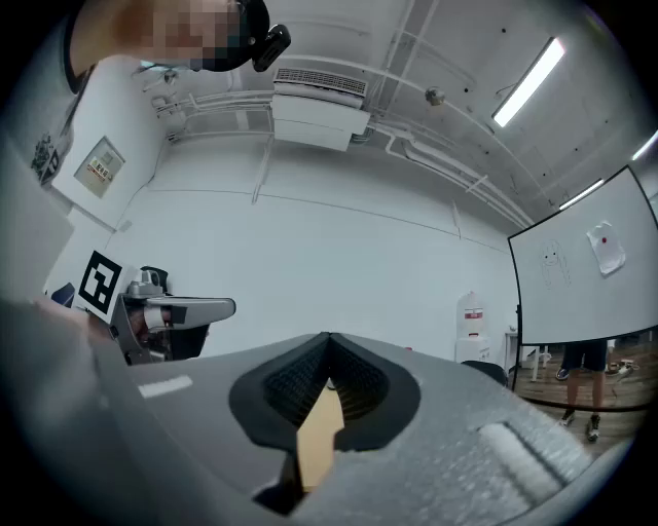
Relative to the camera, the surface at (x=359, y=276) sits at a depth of 1.30 meters.
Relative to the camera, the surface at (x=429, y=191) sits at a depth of 1.80 meters.
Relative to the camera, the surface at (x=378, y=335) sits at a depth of 1.18 meters.
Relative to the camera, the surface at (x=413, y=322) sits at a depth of 1.25 meters.
